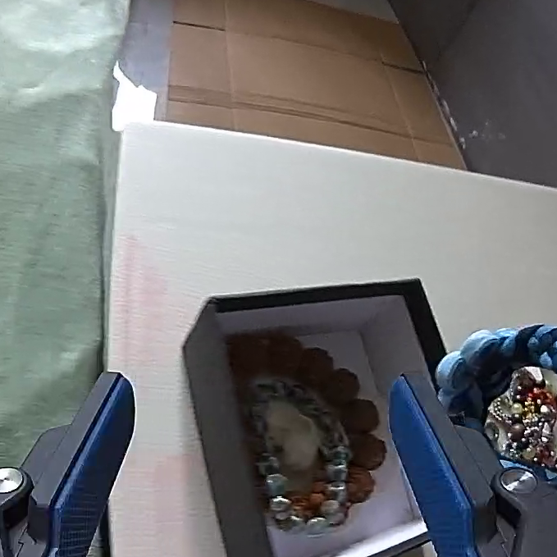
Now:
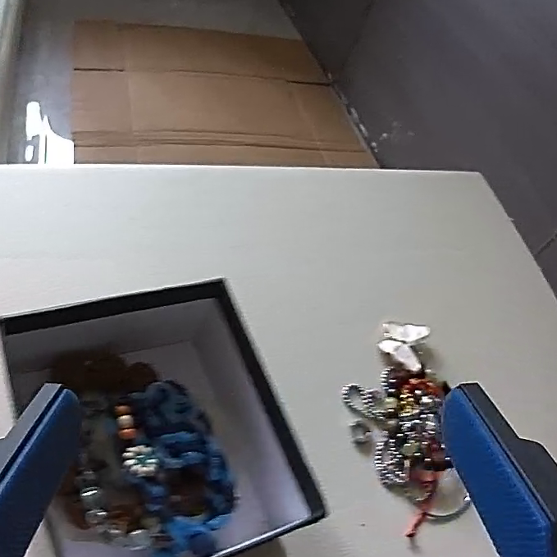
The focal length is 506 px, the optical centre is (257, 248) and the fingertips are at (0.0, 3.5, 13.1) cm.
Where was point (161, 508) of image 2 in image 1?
[341, 496]
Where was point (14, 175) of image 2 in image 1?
[175, 136]
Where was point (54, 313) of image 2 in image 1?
[264, 297]
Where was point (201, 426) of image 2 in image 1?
[376, 418]
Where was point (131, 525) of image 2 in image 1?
[309, 512]
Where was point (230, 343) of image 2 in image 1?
[414, 338]
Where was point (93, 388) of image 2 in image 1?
[271, 370]
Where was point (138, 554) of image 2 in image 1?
[314, 542]
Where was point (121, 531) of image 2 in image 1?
[301, 519]
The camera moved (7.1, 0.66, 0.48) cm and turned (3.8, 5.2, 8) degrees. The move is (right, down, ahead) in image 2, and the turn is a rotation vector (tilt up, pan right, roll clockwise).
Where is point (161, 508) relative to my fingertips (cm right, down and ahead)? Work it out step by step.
Match in image 1: (341, 496)
Lens distortion: too large to triangulate
Estimated depth: about 18.2 cm
Right of the camera: about -3.9 cm
Down from the camera: about 10.4 cm
From the fingertips = (right, down, depth) - fingertips = (-3.9, 10.4, 18.2) - (0.0, 3.5, 13.1) = (-3.9, 6.9, 5.1) cm
Between the fingers? no
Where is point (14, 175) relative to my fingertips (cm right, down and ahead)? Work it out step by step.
Match in image 1: (175, 136)
Lens distortion: too large to triangulate
Estimated depth: about 29.7 cm
Right of the camera: about -15.7 cm
Down from the camera: about -4.7 cm
From the fingertips = (right, down, depth) - fingertips = (-15.7, -4.7, 29.7) - (0.0, 3.5, 13.1) = (-15.7, -8.2, 16.6) cm
Between the fingers? no
